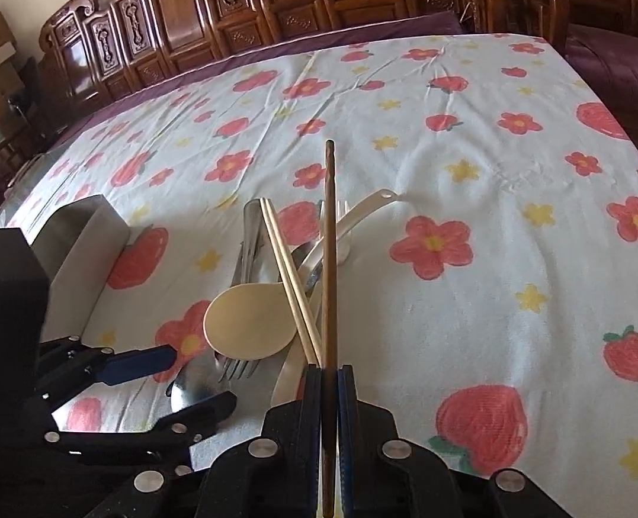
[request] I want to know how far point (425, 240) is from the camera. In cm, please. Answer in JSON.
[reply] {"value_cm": 24.3}
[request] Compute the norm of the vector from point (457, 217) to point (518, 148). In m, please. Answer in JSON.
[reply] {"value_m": 0.109}
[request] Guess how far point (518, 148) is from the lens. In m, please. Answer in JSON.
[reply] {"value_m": 0.279}
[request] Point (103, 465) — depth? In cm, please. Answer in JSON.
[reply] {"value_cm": 11.3}
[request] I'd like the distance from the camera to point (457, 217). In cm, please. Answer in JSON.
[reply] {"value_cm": 24.8}
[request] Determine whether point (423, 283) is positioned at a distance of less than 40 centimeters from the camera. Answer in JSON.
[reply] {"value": true}
